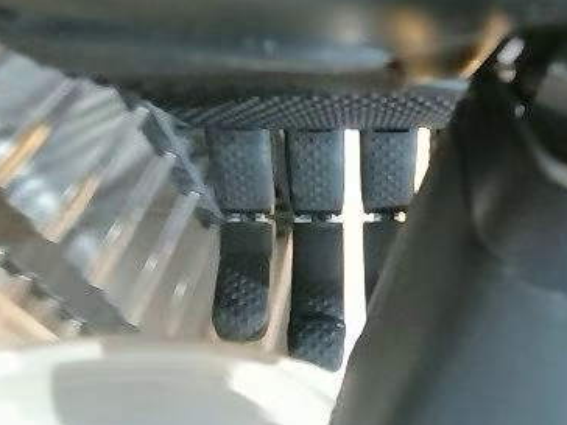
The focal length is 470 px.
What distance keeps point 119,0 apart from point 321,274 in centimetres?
10.0

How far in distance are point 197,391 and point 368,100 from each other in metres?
0.092

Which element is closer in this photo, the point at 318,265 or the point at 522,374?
the point at 522,374

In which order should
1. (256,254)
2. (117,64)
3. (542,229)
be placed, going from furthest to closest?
(256,254), (117,64), (542,229)

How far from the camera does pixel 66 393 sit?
4.84 inches

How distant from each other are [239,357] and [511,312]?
9.0cm

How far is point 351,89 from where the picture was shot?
6.8 centimetres

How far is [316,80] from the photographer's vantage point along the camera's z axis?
0.064m

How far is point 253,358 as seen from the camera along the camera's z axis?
12.5 centimetres

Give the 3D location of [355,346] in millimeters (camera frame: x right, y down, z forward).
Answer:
(10, 19, 65)

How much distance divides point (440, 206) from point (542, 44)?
21 millimetres

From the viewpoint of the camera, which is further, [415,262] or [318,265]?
[318,265]

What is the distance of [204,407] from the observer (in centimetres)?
13.0

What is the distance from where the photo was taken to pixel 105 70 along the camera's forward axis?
2.60 inches

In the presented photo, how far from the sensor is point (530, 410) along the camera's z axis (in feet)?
0.167

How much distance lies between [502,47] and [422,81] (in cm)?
1.1

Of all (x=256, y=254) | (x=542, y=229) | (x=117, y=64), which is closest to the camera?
(x=542, y=229)

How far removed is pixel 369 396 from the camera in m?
0.061

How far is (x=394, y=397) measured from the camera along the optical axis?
0.057 meters

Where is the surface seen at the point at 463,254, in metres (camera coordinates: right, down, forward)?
(0.020, 0.005, 0.050)

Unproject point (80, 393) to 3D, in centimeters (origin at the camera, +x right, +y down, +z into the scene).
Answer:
(-4.9, 4.5, 12.3)

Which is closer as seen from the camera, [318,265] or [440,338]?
[440,338]
